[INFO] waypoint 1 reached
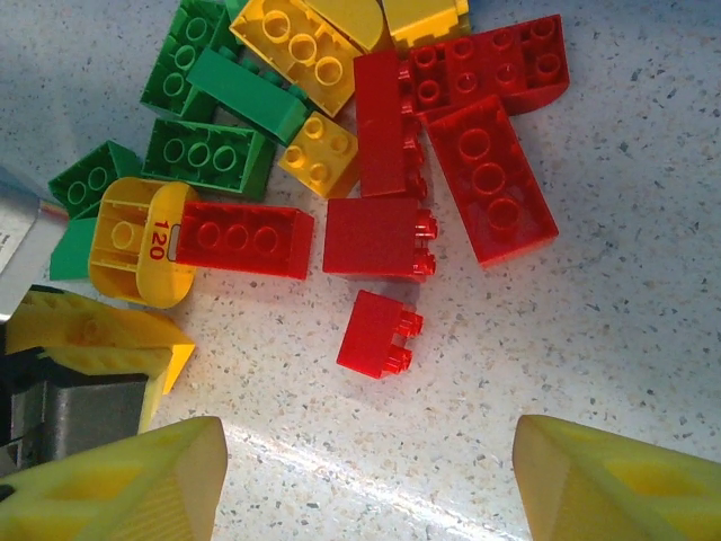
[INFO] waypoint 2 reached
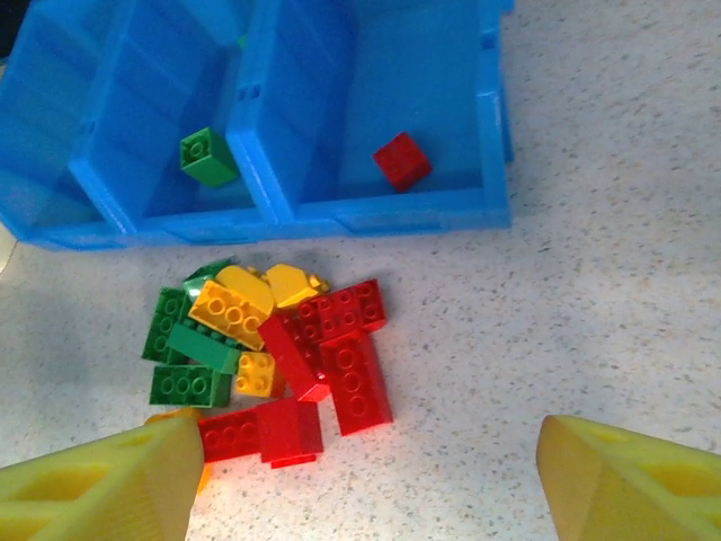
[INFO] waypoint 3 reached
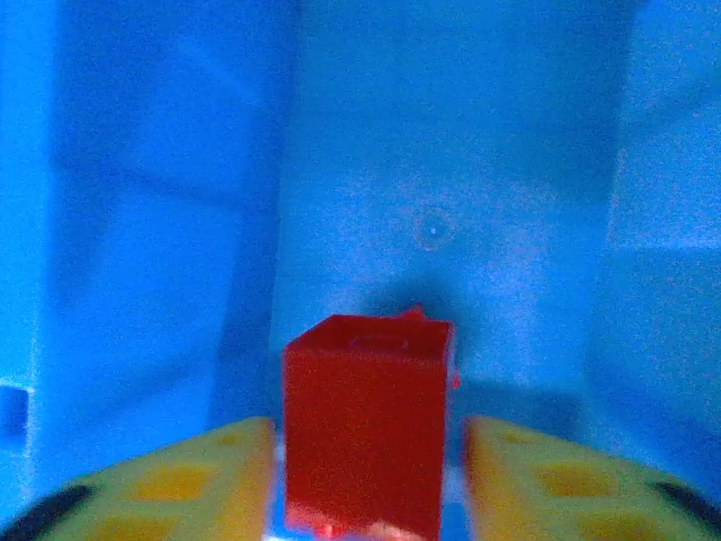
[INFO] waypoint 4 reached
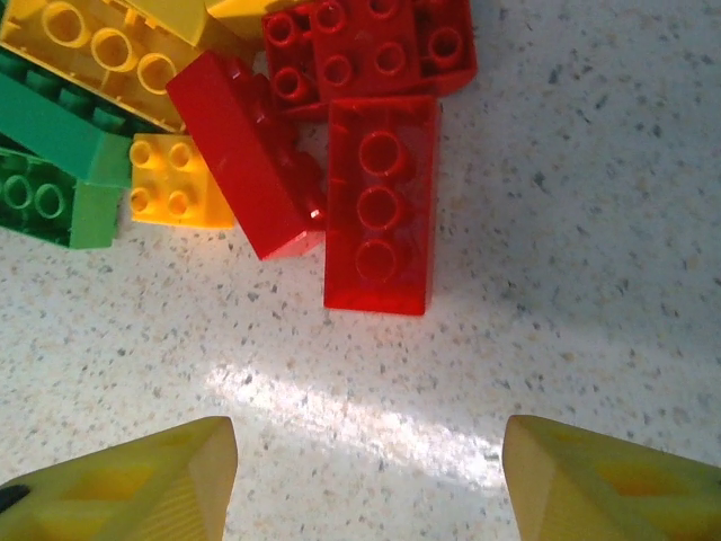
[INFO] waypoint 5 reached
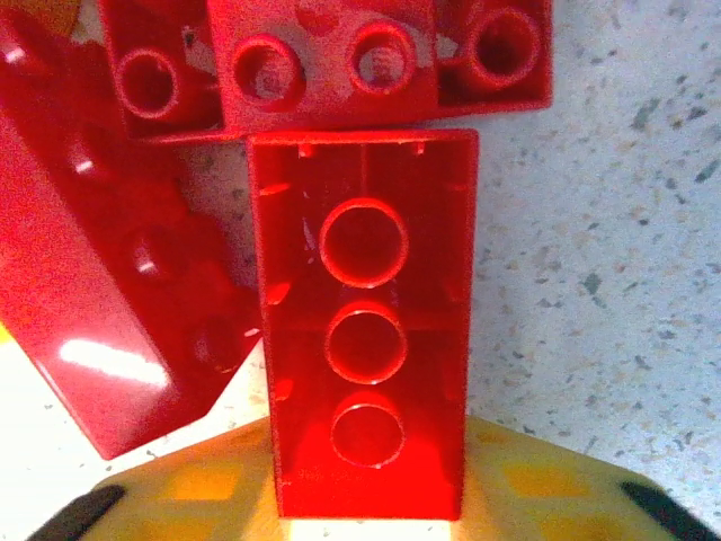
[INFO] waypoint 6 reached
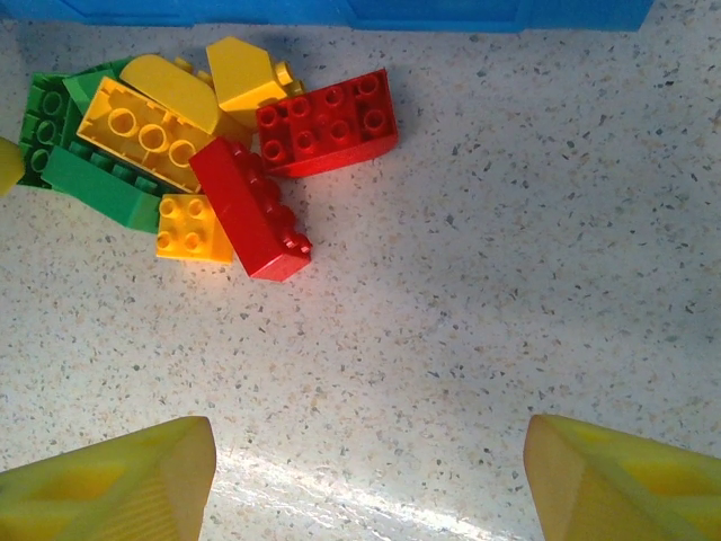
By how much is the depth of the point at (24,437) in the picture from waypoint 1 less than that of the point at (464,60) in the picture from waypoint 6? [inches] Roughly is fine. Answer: 2 inches.
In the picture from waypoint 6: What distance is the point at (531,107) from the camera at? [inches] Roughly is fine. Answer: 8 inches.
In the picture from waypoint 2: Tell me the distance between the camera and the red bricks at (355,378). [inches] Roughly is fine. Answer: 12 inches.
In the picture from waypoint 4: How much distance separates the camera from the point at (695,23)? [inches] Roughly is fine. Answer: 5 inches.
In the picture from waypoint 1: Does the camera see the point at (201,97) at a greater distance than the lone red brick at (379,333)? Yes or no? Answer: Yes.
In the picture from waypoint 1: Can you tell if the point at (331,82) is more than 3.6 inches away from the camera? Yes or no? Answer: Yes.
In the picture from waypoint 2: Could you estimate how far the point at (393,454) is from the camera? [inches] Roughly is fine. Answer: 11 inches.
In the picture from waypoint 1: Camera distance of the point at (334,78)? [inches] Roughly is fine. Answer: 8 inches.
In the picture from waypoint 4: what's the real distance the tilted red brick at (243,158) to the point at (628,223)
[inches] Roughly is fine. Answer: 5 inches.
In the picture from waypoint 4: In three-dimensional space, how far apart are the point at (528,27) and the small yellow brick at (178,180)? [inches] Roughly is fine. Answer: 5 inches.
